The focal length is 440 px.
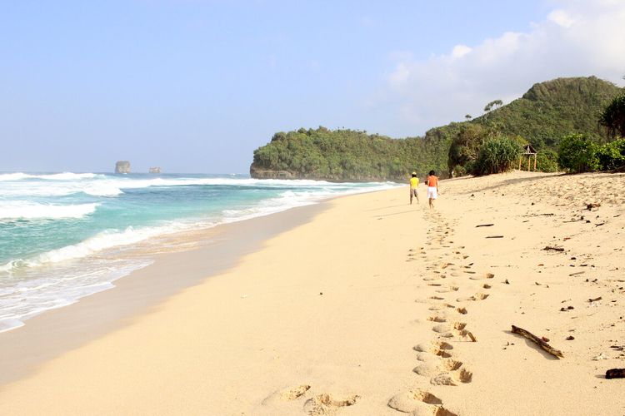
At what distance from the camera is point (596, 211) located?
812 centimetres

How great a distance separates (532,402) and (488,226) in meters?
6.94

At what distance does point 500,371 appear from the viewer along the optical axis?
2.65 meters

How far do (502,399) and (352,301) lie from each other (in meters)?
2.38

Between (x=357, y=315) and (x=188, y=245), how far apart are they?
23.8 feet

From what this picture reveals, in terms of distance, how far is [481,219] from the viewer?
10188 mm

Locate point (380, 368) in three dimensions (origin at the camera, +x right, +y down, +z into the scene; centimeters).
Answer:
(45, 107, 288)

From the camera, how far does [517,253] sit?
596 centimetres

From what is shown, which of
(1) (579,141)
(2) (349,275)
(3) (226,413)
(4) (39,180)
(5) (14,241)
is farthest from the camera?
(4) (39,180)

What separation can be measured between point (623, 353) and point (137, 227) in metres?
13.8

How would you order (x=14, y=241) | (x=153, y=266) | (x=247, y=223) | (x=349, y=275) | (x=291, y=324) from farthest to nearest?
(x=247, y=223)
(x=14, y=241)
(x=153, y=266)
(x=349, y=275)
(x=291, y=324)

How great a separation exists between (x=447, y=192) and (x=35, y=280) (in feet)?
65.1

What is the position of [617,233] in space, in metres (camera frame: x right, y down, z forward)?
(4.08, 0.34, 5.81)

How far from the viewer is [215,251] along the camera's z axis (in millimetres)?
9562

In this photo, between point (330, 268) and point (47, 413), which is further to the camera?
point (330, 268)

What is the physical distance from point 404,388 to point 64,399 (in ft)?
7.45

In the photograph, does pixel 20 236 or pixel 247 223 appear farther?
pixel 247 223

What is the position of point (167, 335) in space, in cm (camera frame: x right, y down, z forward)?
(-138, 121, 412)

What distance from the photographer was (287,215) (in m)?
17.8

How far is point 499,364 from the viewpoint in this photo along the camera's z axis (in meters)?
2.75

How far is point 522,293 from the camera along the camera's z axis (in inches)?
165

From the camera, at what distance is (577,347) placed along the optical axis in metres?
2.80

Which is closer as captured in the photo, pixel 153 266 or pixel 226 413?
pixel 226 413
